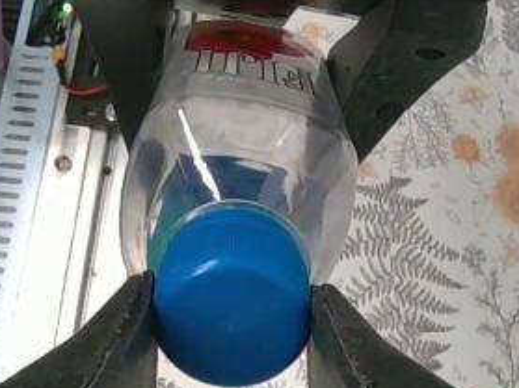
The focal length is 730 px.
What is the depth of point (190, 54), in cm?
19.3
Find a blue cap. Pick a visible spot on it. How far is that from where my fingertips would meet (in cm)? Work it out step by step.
Where the fingertips would meet: pixel (235, 297), depth ≈ 14.9 cm
Blue cap: pixel (233, 296), depth ≈ 13.1 cm
Ahead = object depth - fingertip depth = 13.1 - 14.9 = -1.8 cm
Right of the fingertips ≈ 0.0 cm
Down from the fingertips ≈ -0.3 cm
Distance = √(ahead² + right² + down²) = √((-1.8)² + 0.0² + (-0.3)²) = 1.8 cm
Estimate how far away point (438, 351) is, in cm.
49.4
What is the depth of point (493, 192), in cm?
53.3
